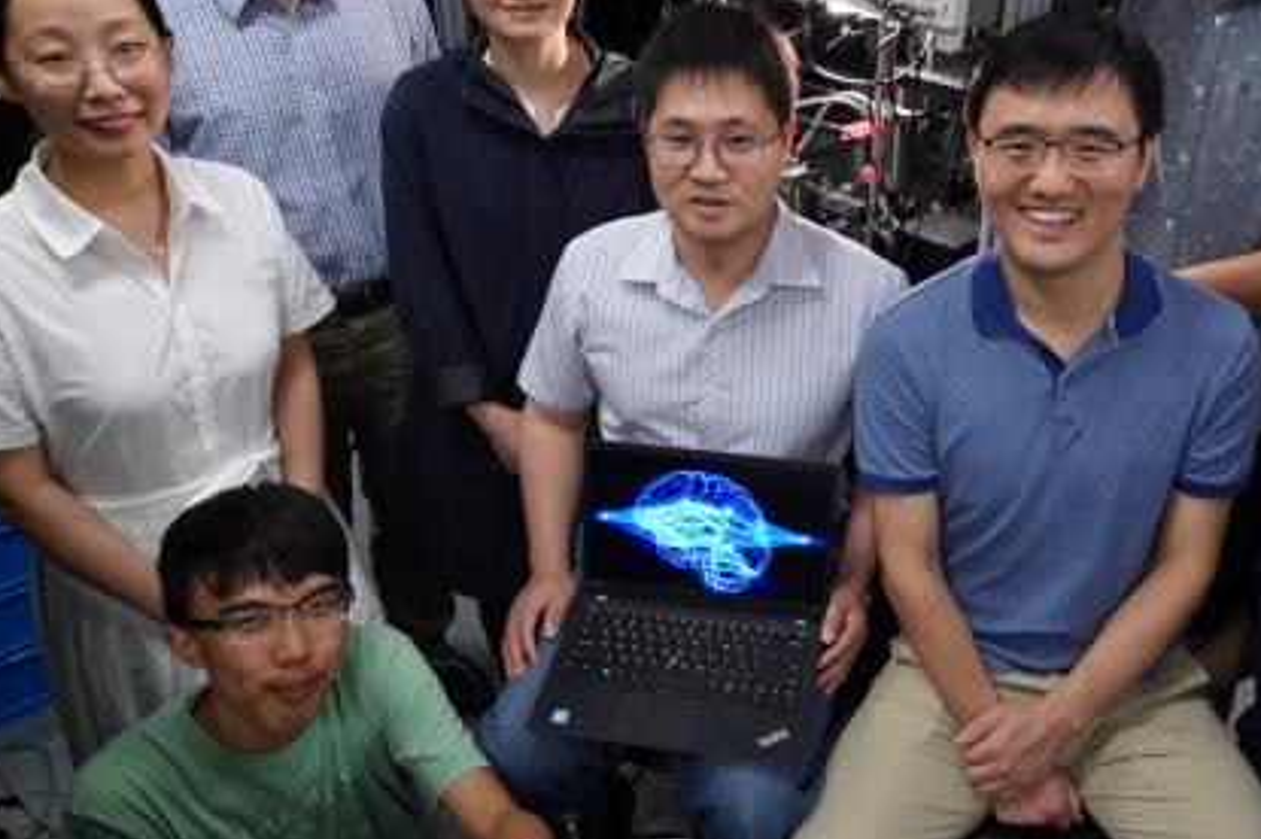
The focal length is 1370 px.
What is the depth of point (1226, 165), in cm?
166.7
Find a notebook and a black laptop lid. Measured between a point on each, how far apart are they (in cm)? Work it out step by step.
Notebook: pixel (694, 603), depth: about 156.6 cm
Black laptop lid: pixel (709, 527), depth: about 152.4 cm
Gap in the image plane: about 9.4 cm
Depth gap = 156.6 - 152.4 = 4.2 cm
Total distance = sqrt(gap in the image plane^2 + depth gap^2) = sqrt(9.4^2 + 4.2^2) = 10.3 cm
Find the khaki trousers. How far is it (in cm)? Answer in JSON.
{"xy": [1125, 794], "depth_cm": 146.4}
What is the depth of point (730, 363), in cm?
157.5
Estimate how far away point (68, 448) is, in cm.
147.4
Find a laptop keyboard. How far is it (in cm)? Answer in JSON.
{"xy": [697, 652], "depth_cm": 152.9}
